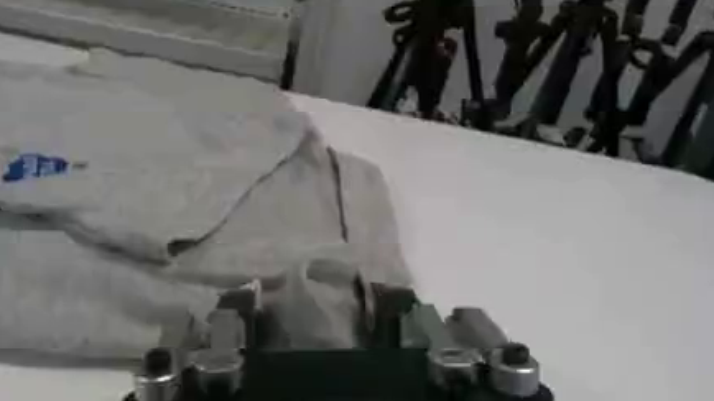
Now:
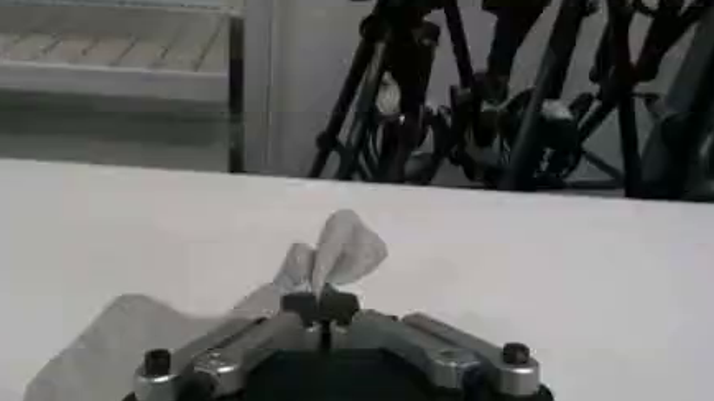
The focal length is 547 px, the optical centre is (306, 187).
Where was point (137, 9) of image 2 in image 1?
[207, 6]
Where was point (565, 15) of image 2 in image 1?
[564, 52]
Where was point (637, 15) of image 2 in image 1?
[629, 66]
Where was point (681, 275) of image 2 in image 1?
[594, 183]
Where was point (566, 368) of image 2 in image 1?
[501, 199]
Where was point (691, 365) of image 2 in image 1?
[581, 213]
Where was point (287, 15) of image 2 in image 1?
[331, 31]
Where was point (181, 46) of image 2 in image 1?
[244, 36]
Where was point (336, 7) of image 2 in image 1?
[374, 29]
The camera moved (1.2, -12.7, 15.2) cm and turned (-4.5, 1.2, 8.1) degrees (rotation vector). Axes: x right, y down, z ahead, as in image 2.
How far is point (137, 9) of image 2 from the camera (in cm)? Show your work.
Match in image 1: (207, 6)
Lens distortion: small
Without the rotation = (207, 6) rotated by (4.5, -1.2, -8.1) degrees = (164, -27)
Shift in y = -27 - 9 = -36 px
Pixels from centre = -27 - 187 = -214 px
Depth = (focal length * move down - pixels from centre * move ahead) / shift = (547 * (-12.7) - (-214) * 15.2) / (-36) = (-6946.9 - (-3252.8)) / (-36) = -3694.1 / (-36) = 102.6 cm
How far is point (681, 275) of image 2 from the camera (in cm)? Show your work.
Match in image 1: (594, 183)
Lens distortion: small
Without the rotation = (594, 183) rotated by (4.5, -1.2, -8.1) degrees = (575, 101)
Shift in y = 101 - 275 = -174 px
Pixels from centre = 101 - 187 = -86 px
Depth = (focal length * move down - pixels from centre * move ahead) / shift = (547 * (-12.7) - (-86) * 15.2) / (-174) = (-6946.9 - (-1307.2)) / (-174) = -5639.7 / (-174) = 32.4 cm
